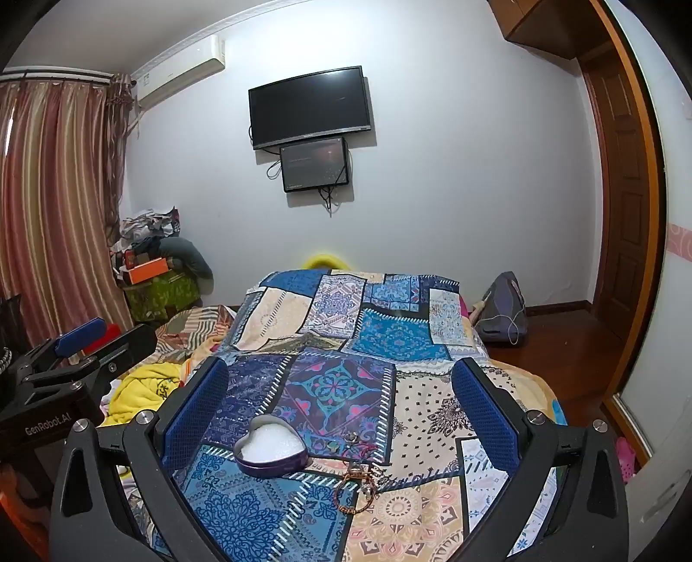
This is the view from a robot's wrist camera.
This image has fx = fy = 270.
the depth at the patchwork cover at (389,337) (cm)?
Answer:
75 cm
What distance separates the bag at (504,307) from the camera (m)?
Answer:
1.34 m
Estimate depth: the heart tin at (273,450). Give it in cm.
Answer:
30 cm
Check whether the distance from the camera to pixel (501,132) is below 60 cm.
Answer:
Nope
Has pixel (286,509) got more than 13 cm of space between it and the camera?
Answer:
Yep
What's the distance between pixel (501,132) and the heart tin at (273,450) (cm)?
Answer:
187 cm
